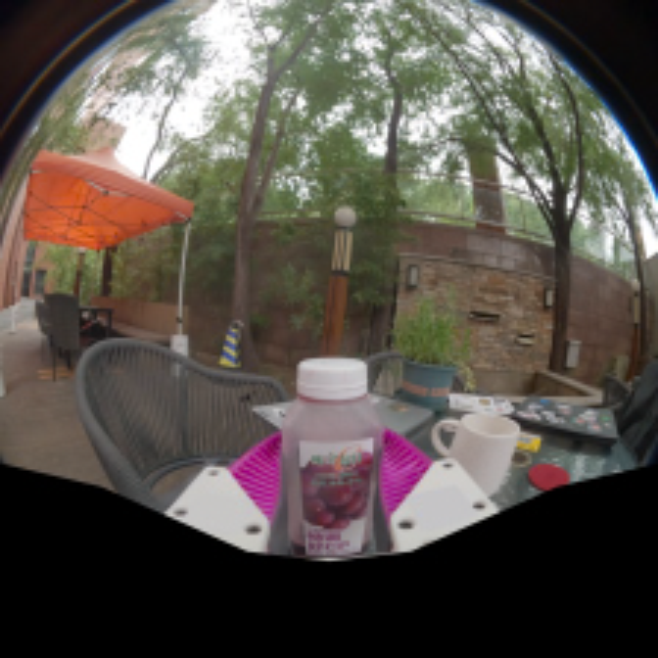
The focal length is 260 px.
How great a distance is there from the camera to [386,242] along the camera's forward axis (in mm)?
2944

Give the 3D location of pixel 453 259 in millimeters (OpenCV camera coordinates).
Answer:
(1624, -891, 3028)

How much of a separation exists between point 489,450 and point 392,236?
3.026 metres

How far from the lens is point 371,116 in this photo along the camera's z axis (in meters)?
2.684

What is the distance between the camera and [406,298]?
318.4 cm

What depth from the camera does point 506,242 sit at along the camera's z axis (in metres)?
2.861

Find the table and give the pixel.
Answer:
(588,459)

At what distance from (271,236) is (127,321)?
262.4 cm

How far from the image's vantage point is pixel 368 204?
286.8cm

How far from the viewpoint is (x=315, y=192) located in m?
2.931

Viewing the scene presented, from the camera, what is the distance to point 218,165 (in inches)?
112.29

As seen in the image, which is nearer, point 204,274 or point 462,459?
point 462,459

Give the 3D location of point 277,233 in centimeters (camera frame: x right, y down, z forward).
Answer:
(-67.2, -119.1, 305.7)

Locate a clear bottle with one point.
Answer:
(333,456)

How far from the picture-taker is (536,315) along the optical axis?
2.858m

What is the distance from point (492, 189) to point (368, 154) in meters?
1.879

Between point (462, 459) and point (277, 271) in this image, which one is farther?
point (277, 271)

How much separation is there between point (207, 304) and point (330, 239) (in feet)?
5.995
